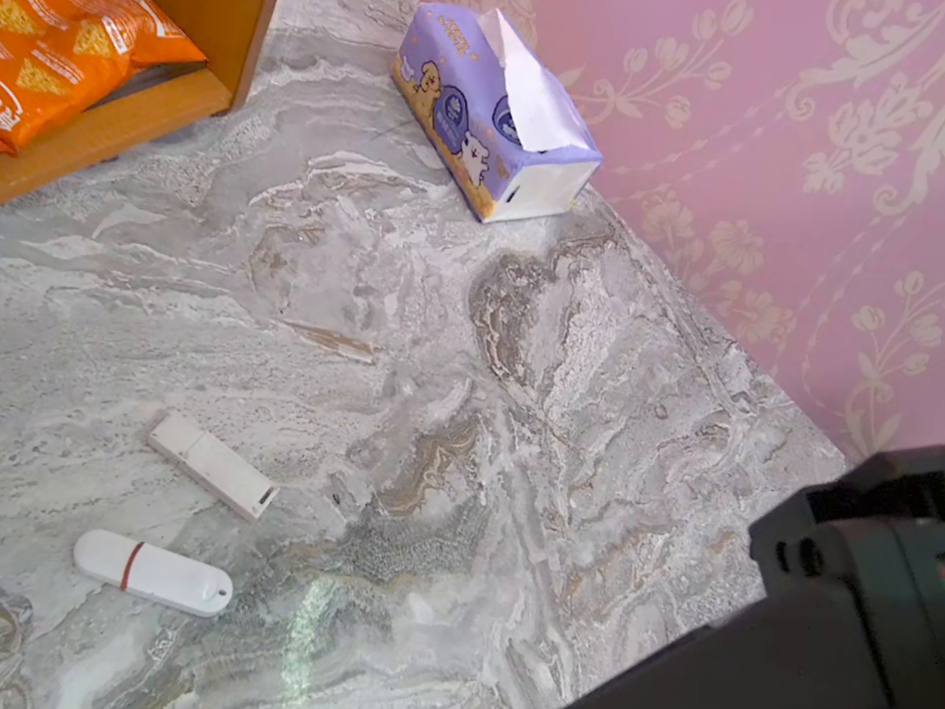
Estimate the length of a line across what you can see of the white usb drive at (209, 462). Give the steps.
Real span ~ 5.5 cm
Edges: (159, 423), (265, 505)
Span in pixels = sqrt((265 - 159)**2 + (505 - 423)**2) = 134 px
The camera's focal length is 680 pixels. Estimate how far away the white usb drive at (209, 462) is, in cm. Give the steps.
Depth = focal length * real span / span in pixels = 680 * 5.5 / 134 = 27.9 cm
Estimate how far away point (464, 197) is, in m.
0.48
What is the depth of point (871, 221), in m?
0.55
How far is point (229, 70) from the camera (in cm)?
36.6
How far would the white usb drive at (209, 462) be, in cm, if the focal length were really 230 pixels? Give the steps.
Depth = focal length * real span / span in pixels = 230 * 5.5 / 134 = 9.4 cm
